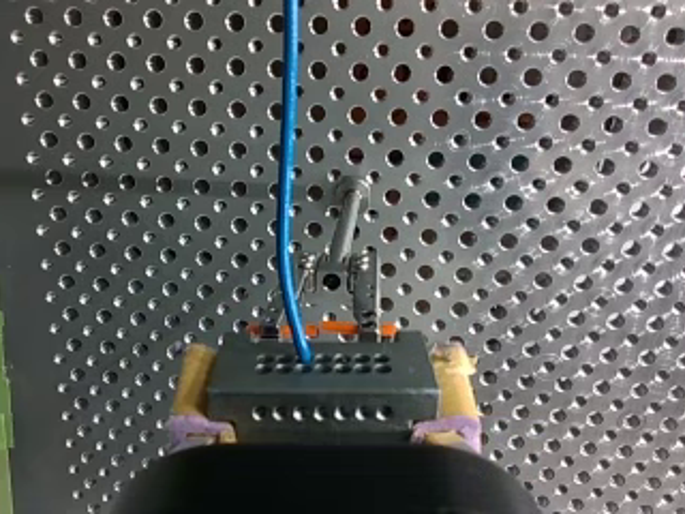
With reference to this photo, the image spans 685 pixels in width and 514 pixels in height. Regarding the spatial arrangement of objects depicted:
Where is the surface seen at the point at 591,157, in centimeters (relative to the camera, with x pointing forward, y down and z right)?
(31.9, -4.8, 12.0)

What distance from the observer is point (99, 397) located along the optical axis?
0.386 m

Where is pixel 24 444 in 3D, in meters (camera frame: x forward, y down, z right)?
(0.402, 0.119, -0.203)

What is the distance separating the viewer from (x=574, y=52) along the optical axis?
11.94 inches

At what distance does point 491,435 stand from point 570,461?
0.162 ft

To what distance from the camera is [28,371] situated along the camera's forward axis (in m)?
0.383

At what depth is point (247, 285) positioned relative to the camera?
1.160 feet

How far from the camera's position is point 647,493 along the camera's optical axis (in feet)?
1.243

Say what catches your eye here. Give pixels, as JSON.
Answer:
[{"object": "connector", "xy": [305, 350]}]

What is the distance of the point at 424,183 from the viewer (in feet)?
1.076

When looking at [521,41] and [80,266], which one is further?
[80,266]

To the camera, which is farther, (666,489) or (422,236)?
(666,489)

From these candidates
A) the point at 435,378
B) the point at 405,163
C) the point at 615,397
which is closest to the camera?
the point at 435,378

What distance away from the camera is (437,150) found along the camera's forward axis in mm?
322

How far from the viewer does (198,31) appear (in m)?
0.311

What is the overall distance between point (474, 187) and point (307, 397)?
0.772ft

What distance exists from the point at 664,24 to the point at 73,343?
350mm

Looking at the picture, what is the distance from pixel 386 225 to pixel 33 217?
0.634 ft
